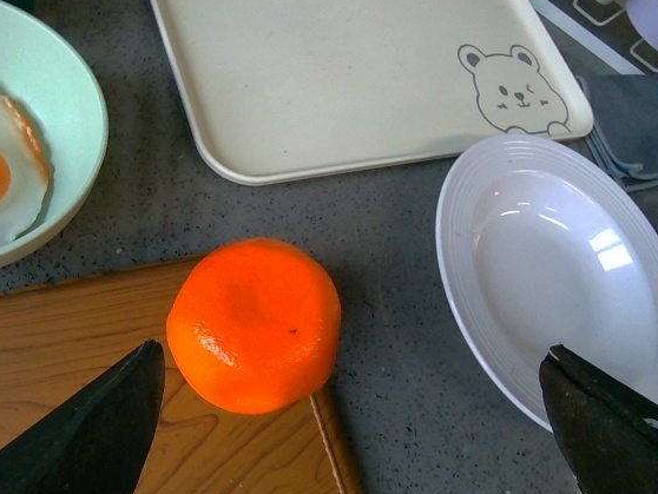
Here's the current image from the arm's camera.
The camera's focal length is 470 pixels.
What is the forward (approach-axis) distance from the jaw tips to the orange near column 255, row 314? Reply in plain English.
Still 6.9 cm.
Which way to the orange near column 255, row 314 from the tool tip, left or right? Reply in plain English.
Left, no doubt.
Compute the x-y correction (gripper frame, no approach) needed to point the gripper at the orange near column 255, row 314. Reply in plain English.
Move 2.9 cm left and 3.9 cm down.
